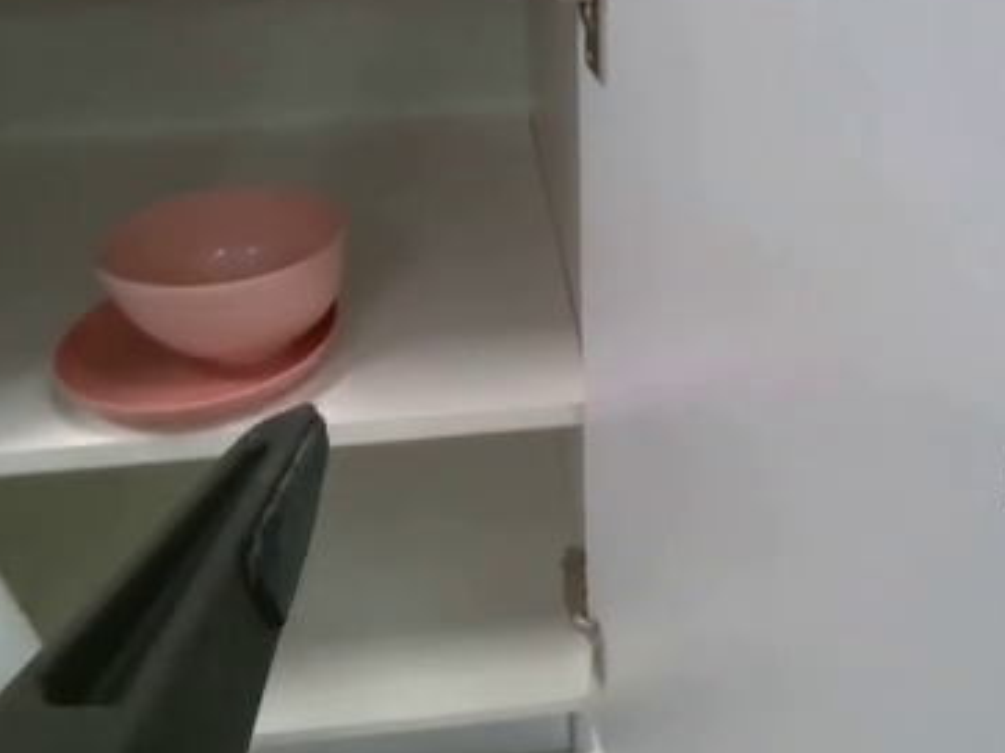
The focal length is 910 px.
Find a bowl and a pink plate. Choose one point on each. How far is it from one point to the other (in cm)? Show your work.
Bowl: at (220, 261), depth ≈ 56.6 cm
Pink plate: at (128, 377), depth ≈ 50.6 cm
Difference across the image ≈ 8.3 cm
Depth difference = 56.6 - 50.6 = 6.0 cm
Total distance = √(difference across the image² + depth difference²) = √(8.3² + 6.0²) = 10.2 cm
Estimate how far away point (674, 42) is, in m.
0.307
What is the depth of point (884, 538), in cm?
24.5
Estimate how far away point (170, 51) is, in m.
0.779
